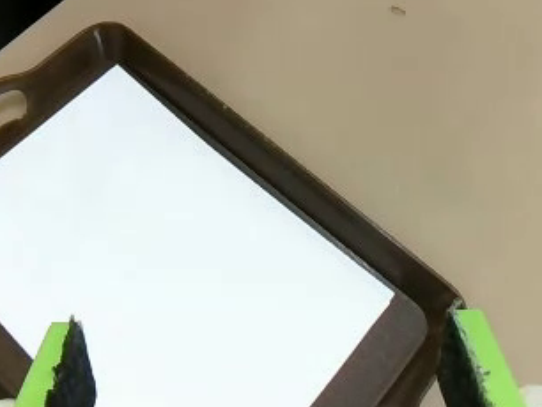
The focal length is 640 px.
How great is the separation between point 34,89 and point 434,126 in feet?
1.132

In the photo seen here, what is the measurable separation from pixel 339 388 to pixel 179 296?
0.134 m

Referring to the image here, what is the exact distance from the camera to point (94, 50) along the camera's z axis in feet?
1.688

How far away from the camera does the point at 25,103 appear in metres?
0.498

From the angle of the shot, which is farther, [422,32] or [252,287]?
[422,32]

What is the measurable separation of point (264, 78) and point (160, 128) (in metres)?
0.104

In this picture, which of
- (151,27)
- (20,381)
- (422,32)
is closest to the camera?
(20,381)

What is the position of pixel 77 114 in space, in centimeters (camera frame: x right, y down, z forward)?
(-15.8, -7.1, 50.3)

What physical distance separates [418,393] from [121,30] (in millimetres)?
370

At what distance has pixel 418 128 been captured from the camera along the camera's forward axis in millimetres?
550

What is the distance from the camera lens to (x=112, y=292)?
454 mm

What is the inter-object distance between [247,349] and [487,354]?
342 mm

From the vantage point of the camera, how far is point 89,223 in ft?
1.544

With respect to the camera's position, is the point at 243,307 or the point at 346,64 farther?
the point at 346,64

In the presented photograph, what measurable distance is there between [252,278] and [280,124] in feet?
0.447

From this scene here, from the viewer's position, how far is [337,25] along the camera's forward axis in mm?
579

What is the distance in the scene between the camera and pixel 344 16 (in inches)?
22.98

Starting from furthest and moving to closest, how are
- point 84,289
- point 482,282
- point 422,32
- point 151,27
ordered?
1. point 422,32
2. point 151,27
3. point 482,282
4. point 84,289

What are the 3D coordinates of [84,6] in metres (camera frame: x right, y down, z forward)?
(-0.171, -0.179, 0.549)

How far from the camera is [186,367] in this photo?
17.42 inches

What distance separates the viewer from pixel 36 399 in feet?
0.360

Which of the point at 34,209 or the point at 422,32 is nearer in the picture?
the point at 34,209

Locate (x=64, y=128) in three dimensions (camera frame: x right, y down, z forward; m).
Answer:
(-0.167, -0.059, 0.497)
